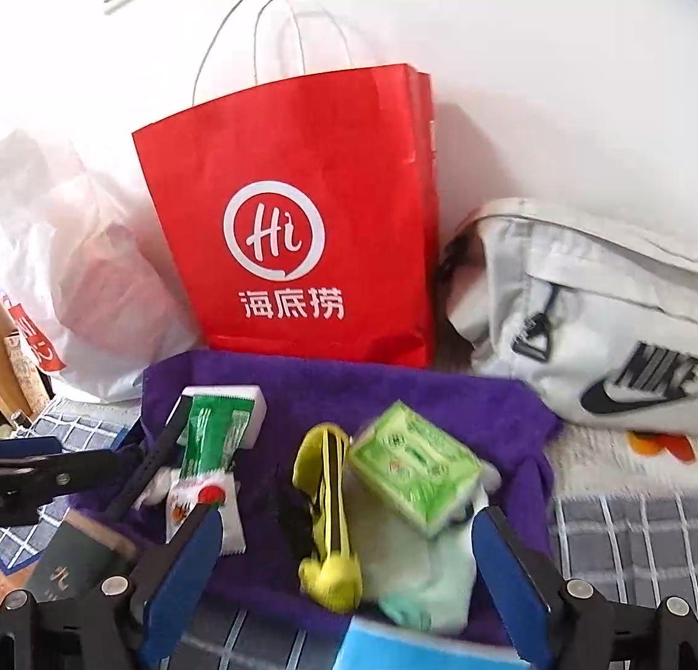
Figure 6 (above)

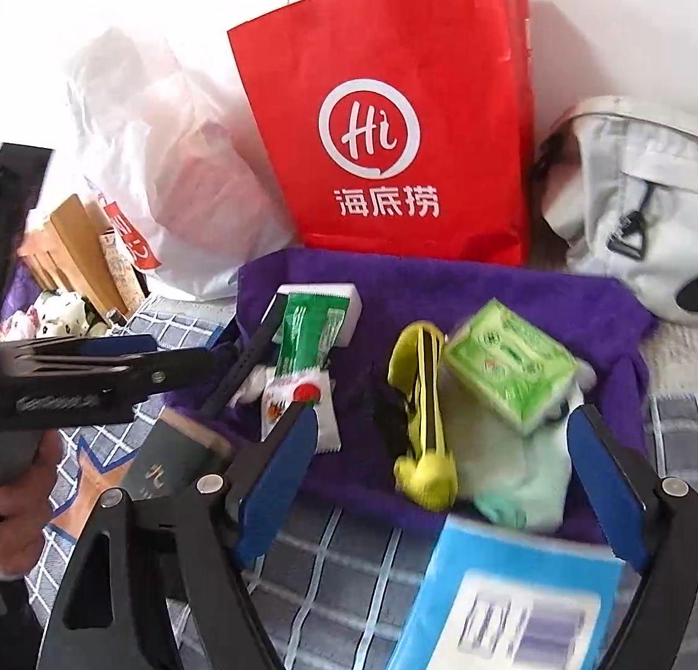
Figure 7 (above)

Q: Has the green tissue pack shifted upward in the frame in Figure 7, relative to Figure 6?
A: Yes.
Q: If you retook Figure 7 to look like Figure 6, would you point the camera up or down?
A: Up.
